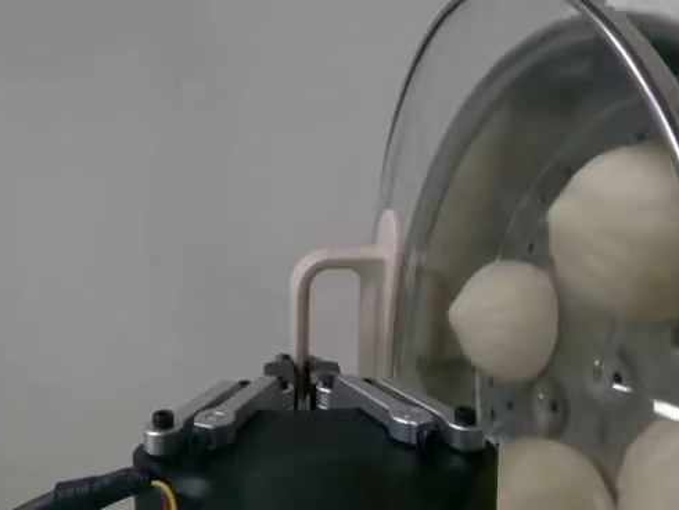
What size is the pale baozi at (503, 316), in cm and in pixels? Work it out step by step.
True size ≈ 7.5 cm
Endpoints: (503, 261), (503, 380)
Size in pixels = 380 − 261 = 119 px
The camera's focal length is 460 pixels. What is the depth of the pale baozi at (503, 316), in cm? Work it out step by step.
Distance from the camera = focal length × true size / size in pixels = 460 × 7.5 / 119 = 29.0 cm
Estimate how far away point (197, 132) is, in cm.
52.5
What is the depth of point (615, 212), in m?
0.185
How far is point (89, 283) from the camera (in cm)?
56.3
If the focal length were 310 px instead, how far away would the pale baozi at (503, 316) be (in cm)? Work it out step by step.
Distance from the camera = focal length × true size / size in pixels = 310 × 7.5 / 119 = 19.5 cm
